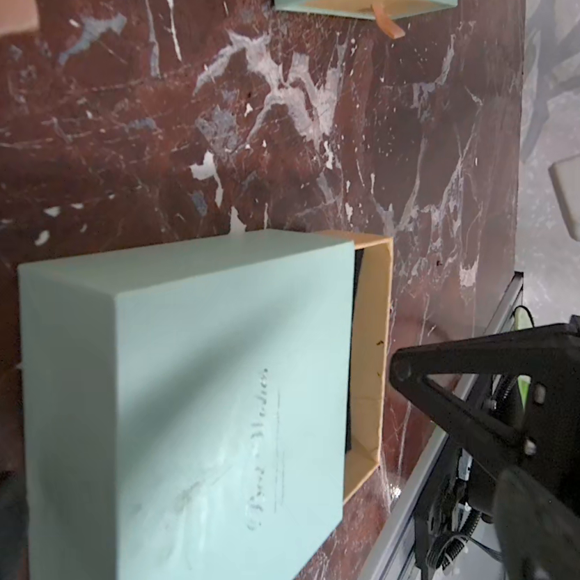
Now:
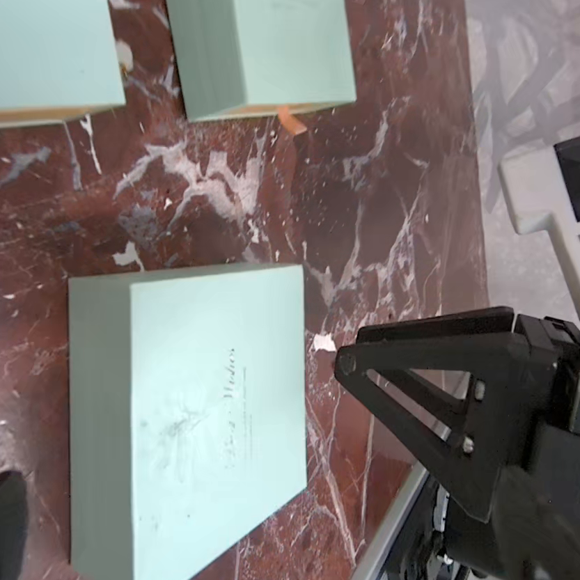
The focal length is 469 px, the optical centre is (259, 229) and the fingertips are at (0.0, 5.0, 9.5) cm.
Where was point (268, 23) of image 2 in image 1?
out of view
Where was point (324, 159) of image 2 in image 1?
[396, 80]
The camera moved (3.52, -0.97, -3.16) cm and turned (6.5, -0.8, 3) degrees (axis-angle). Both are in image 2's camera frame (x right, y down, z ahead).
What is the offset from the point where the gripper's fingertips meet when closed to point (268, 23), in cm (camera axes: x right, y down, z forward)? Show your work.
Same point in image 1: out of view, so can't triangulate
Depth: about 19.1 cm
Right of the camera: about 0.4 cm
Down from the camera: about -7.9 cm
Offset = (right, down, depth) - fingertips = (0.4, -7.9, 19.1) - (0.0, 5.0, 9.5) = (0.4, -12.9, 9.6) cm
Is that point where the fingertips would close? no
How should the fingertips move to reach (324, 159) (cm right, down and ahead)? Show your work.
Same point in image 1: (396, 80)
Lens distortion: small
Without the rotation = (396, 80) rotated by (-6.5, 0.8, -3) degrees = (393, 129)
Parallax in x = 393 - 324 = 69 px
Pixels from centre = 393 - 259 = 134 px
Depth = (focal length * move right - pixels from centre * move ahead) / parallax = (469 * 3.52 - 134 * (-3.16)) / 69 = (1650.88 - (-423.44)) / 69 = 2074.32 / 69 = 30.1 cm
Right of the camera: about 4.1 cm
Down from the camera: about -4.2 cm
Offset = (right, down, depth) - fingertips = (4.1, -4.2, 30.1) - (0.0, 5.0, 9.5) = (4.1, -9.2, 20.6) cm
Is that point where the fingertips would close? no
